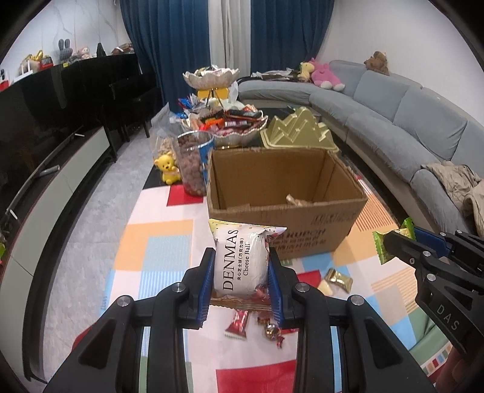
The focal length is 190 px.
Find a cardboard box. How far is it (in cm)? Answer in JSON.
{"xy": [249, 186], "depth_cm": 37.7}
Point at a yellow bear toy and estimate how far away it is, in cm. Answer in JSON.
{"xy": [165, 163], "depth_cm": 46.7}
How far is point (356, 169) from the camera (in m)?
1.236
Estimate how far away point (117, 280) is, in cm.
29.7
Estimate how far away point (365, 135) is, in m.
0.944
